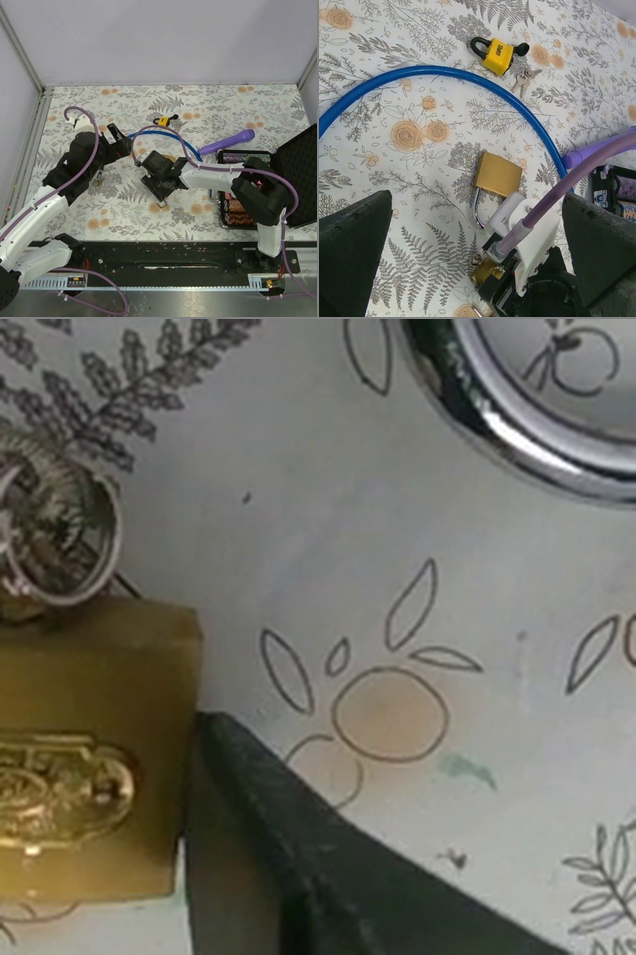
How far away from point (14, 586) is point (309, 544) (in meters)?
0.03

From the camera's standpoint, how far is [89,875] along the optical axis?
0.14 meters

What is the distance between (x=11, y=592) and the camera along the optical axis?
13.3 centimetres

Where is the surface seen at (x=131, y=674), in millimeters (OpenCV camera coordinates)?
(-18, 4, 134)

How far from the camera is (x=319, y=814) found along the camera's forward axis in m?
0.11

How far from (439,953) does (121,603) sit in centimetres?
6.4

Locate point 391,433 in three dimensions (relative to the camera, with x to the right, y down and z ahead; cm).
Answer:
(0.6, -2.0, 14.1)

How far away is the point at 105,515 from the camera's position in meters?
0.14

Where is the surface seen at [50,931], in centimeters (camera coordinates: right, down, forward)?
(-3.1, 3.4, 16.1)

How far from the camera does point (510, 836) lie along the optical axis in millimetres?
166

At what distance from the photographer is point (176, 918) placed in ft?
0.54

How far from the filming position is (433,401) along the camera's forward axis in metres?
0.13

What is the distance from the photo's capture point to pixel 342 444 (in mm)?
141

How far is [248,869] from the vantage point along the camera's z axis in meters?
0.11

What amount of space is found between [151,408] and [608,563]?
50 millimetres
